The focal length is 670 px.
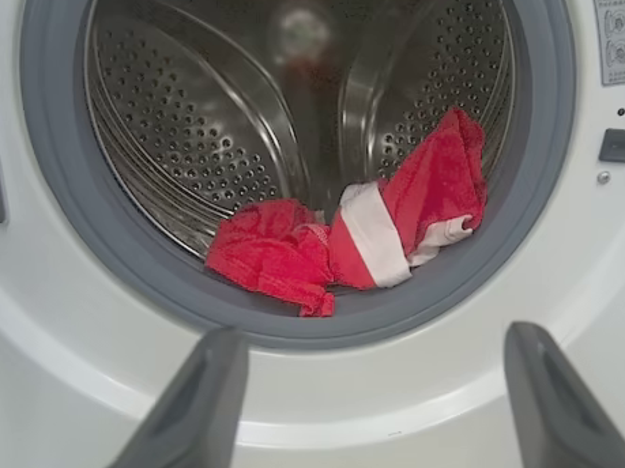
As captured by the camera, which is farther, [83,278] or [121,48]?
[121,48]

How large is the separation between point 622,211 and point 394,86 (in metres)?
0.379

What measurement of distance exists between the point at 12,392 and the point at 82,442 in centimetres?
6.3

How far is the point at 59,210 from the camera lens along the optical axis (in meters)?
0.456

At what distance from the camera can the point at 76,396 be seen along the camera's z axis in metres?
0.490

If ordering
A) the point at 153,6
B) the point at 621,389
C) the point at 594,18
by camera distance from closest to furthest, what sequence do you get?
the point at 594,18
the point at 621,389
the point at 153,6

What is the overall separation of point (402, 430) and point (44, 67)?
35.8cm

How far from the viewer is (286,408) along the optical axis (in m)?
0.524

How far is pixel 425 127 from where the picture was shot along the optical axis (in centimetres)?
81.2

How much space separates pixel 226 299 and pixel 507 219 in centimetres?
21.2

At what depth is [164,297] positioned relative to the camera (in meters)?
0.481

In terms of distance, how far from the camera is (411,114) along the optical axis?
2.639 feet

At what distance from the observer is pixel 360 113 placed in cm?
78.8

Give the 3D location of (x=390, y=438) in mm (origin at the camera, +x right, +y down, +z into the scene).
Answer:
(62, 164, 517)

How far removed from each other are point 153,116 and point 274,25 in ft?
0.593

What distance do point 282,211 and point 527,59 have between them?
248mm

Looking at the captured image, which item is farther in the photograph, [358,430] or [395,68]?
[395,68]

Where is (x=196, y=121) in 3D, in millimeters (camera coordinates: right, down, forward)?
(-136, -132, 822)

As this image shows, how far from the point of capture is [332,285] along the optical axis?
547 millimetres

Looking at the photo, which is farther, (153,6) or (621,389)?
(153,6)

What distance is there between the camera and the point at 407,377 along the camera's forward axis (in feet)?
1.693

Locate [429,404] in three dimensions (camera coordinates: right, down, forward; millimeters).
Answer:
(95, 138, 521)

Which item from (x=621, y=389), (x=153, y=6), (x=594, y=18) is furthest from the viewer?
(x=153, y=6)
